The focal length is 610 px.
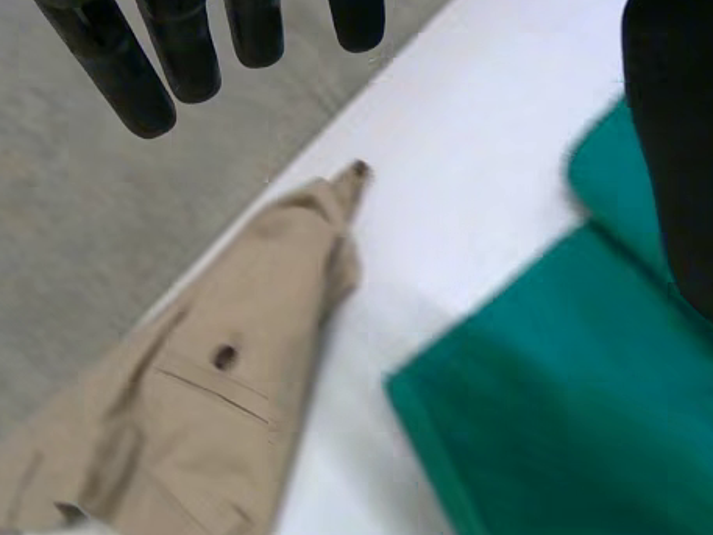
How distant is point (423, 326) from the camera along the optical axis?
1.119 feet

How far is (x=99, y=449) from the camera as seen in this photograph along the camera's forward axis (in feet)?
1.233

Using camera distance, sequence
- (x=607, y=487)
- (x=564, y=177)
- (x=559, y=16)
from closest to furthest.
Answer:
(x=607, y=487), (x=564, y=177), (x=559, y=16)

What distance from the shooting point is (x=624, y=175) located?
31.4cm

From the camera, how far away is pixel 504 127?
0.430 metres

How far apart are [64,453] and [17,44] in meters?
0.358

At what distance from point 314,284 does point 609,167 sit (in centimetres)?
18.0

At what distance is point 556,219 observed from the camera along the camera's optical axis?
33.1 cm

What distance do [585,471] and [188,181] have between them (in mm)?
518

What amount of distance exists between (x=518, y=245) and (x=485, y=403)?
4.04 inches

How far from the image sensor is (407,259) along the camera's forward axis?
0.393m

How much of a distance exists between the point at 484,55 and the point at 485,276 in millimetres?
282

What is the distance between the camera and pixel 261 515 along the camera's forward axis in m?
0.306

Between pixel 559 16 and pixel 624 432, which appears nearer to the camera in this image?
pixel 624 432

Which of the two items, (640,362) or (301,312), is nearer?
(640,362)

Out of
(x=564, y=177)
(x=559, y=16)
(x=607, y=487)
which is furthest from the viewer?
(x=559, y=16)

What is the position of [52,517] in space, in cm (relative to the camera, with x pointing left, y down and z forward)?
(19.7, 16.2, 39.8)

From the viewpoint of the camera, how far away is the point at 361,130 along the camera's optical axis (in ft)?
1.982

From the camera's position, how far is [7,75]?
0.541 meters

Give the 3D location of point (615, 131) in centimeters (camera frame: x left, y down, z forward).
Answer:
(-14.7, -7.7, 34.2)

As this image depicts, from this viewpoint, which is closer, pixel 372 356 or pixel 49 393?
pixel 372 356

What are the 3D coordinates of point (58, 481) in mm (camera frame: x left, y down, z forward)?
(183, 132, 380)

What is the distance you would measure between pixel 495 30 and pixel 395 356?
0.365m
